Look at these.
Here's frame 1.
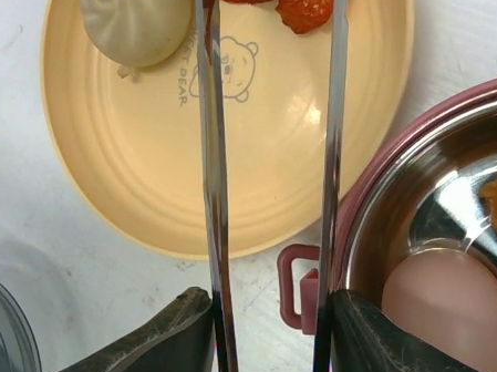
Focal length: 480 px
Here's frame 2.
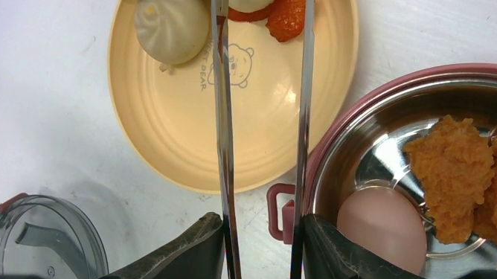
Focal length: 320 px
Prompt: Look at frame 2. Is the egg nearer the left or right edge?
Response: right

